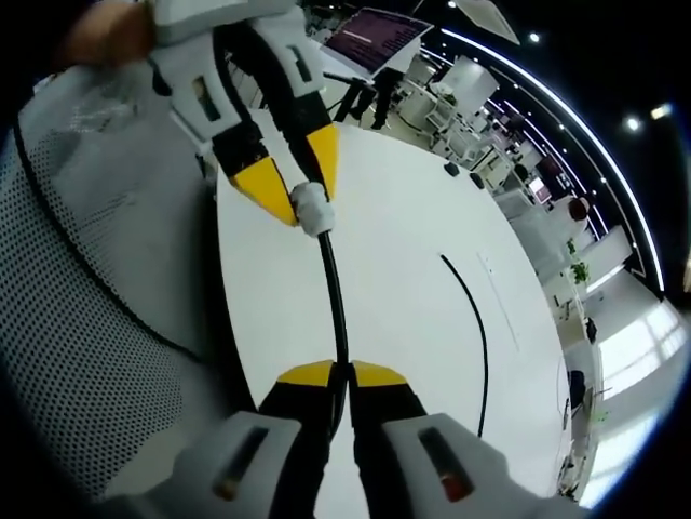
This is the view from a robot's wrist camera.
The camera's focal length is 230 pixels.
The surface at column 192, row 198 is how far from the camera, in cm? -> 25.2 cm.
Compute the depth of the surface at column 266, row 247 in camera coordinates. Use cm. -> 26.6 cm.
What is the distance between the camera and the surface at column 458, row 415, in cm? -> 26.2 cm.
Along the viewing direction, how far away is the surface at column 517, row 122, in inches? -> 89.0 in.
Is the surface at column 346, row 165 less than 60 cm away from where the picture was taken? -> Yes.
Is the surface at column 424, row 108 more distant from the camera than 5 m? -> No.
